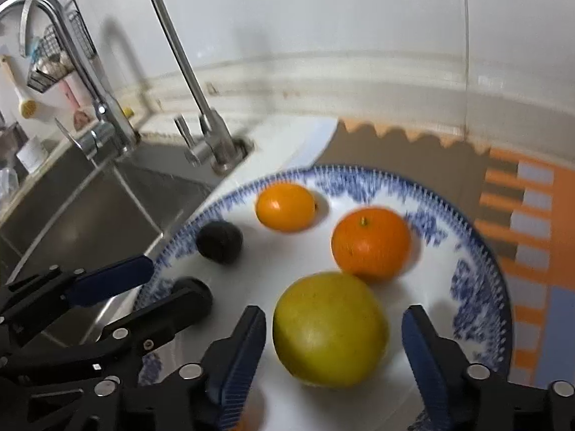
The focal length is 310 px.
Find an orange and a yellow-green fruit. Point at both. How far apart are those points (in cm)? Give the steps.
Orange: pixel (372, 240), depth ≈ 14.4 cm
Yellow-green fruit: pixel (330, 323), depth ≈ 10.3 cm
Difference in the image plane ≈ 3.3 cm
Depth difference = 14.4 - 10.3 = 4.1 cm
Distance = sqrt(difference in the image plane^2 + depth difference^2) = sqrt(3.3^2 + 4.1^2) = 5.3 cm
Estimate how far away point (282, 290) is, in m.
0.168
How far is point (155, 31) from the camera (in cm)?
31.8
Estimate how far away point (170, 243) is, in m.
0.198
